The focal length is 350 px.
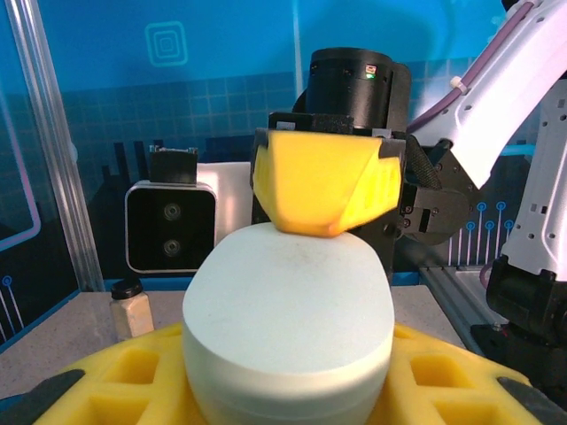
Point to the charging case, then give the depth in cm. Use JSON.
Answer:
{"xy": [288, 311], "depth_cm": 6.2}

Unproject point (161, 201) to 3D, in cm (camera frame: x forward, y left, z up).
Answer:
(16.2, 5.7, 0.5)

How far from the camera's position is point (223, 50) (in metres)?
0.636

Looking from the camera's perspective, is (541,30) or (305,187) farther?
(541,30)

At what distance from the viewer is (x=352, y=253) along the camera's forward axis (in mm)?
80

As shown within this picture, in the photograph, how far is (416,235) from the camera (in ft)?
0.797

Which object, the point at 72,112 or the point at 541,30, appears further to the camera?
the point at 72,112

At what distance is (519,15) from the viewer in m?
0.285

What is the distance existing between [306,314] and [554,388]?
465mm

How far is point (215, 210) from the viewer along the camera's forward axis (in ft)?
0.555

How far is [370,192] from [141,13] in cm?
70.3

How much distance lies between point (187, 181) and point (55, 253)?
0.694m

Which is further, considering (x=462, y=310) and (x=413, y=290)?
(x=413, y=290)

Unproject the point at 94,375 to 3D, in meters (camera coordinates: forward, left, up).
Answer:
(0.060, 0.033, -0.029)

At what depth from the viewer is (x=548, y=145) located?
342 millimetres

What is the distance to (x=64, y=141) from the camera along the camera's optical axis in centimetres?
69.8

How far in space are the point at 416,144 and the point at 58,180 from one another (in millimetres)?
719

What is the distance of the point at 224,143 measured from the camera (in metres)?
0.686
